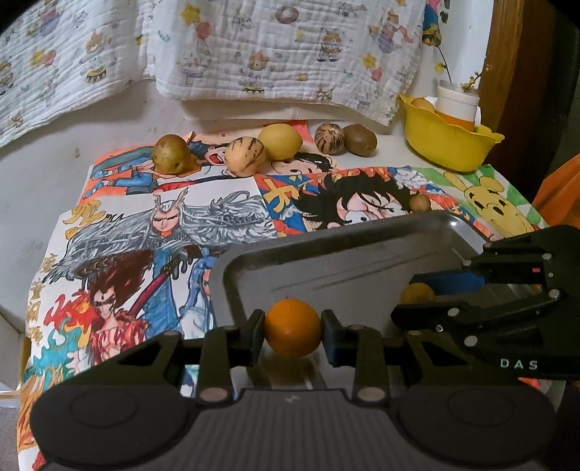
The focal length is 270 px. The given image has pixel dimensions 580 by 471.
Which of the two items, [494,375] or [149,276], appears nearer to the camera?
[494,375]

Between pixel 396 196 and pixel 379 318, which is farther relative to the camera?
pixel 396 196

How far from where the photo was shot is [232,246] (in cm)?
23.8

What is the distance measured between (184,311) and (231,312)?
3.9cm

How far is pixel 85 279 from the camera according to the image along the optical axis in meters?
0.179

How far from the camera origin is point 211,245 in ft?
0.784

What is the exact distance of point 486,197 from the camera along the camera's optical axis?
38.2cm

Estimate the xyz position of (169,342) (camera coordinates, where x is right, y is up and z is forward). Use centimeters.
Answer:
(-4.6, -3.4, 8.9)

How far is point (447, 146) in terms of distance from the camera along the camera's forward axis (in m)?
0.383

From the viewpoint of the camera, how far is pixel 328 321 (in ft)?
0.412

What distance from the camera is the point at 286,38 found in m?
0.310

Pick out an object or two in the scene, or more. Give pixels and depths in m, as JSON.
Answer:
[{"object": "brownish pear", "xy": [170, 153], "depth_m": 0.299}, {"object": "small brown fruit", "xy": [419, 202], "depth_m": 0.294}, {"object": "striped melon", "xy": [245, 156], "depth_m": 0.302}, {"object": "yellow bowl", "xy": [446, 141], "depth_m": 0.376}, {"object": "lemon", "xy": [280, 142], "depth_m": 0.348}, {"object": "cartoon-print cloth", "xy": [181, 225], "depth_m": 0.256}]

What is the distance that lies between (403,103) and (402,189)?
0.827 ft

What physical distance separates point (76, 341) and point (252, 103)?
15.46 inches

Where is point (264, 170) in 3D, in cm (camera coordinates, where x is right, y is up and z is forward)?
(-3.9, 10.8, 35.1)

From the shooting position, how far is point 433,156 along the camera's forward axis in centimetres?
41.7

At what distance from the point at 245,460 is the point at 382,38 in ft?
1.733

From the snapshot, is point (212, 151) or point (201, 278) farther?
point (212, 151)
